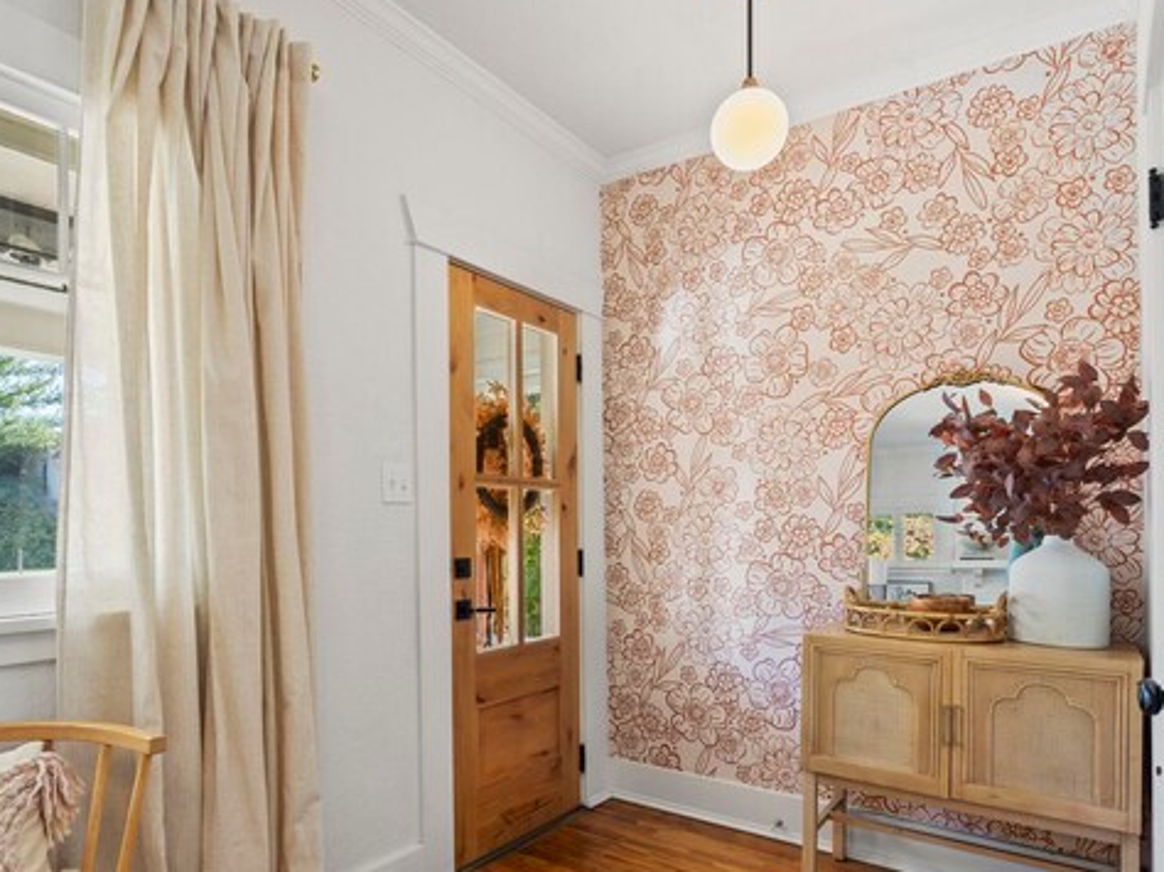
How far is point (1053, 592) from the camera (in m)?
2.133
